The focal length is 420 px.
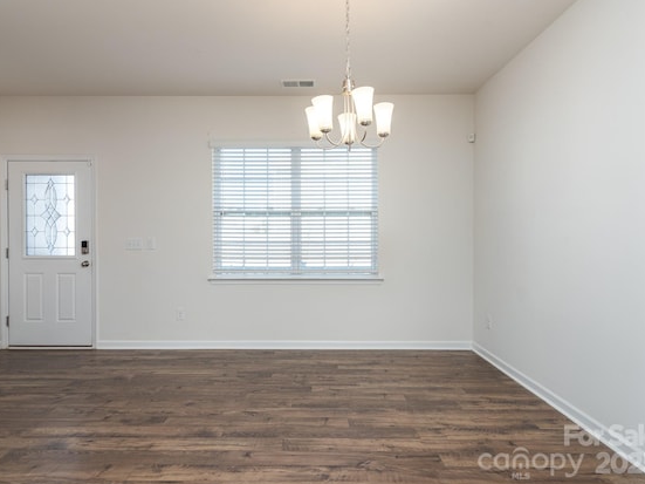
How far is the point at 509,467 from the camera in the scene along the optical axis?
2.30m

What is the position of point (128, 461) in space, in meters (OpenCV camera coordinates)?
(-1.07, 1.20, 2.30)

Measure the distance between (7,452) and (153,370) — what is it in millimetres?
1511

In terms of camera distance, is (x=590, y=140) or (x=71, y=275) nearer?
(x=590, y=140)

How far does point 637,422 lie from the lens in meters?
2.34

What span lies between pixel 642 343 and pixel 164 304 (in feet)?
13.6

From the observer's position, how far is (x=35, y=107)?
14.9 feet

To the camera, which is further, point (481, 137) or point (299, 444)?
point (481, 137)

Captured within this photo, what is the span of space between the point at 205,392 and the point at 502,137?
3.42 m

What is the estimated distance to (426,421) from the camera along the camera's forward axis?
112 inches

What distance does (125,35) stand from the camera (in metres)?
3.21

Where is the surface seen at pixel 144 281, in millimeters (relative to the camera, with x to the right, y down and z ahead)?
(-1955, 436, 4591)

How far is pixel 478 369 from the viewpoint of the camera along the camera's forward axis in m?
3.98

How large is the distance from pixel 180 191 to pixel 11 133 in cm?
196

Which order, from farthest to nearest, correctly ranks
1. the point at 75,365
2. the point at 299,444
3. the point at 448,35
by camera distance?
the point at 75,365, the point at 448,35, the point at 299,444

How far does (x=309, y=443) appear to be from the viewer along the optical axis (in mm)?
2513

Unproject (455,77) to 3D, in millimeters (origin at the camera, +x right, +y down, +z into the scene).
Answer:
(1296, -1597, 4174)

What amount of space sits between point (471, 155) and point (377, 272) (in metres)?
1.62

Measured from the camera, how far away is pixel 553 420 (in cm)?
288

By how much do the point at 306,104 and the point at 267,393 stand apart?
299 cm

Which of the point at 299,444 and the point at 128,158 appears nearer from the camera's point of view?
the point at 299,444

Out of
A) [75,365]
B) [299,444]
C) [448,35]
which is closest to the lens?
[299,444]

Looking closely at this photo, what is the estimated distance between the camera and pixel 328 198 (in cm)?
464
